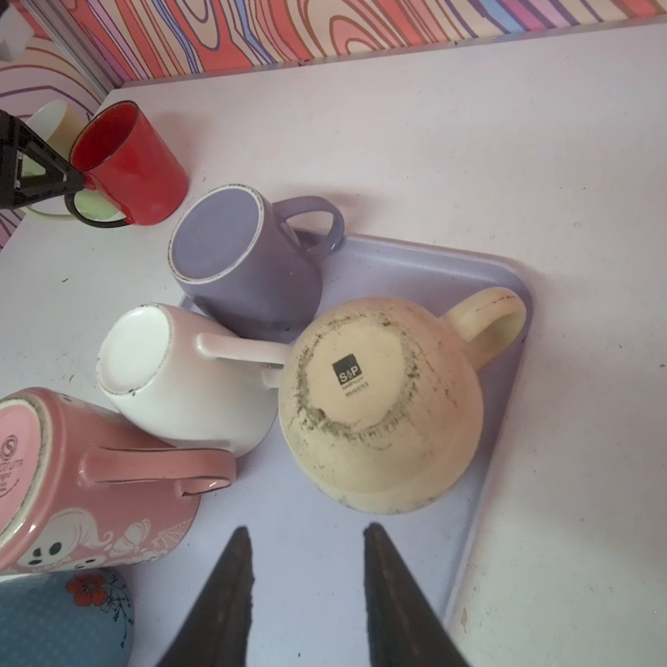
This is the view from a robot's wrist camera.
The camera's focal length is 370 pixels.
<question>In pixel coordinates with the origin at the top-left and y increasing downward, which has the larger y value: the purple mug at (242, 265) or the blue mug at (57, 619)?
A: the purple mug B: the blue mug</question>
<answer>B</answer>
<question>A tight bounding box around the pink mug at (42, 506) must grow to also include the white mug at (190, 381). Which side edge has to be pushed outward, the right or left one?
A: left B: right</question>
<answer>B</answer>
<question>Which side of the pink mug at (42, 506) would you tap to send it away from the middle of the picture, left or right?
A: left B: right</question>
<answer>B</answer>
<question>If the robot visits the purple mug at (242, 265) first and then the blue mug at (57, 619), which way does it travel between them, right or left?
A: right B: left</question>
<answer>B</answer>
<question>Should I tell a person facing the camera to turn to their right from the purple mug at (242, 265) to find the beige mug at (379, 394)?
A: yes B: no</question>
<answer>B</answer>
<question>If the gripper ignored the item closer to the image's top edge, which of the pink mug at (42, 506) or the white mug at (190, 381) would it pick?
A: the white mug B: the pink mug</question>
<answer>B</answer>
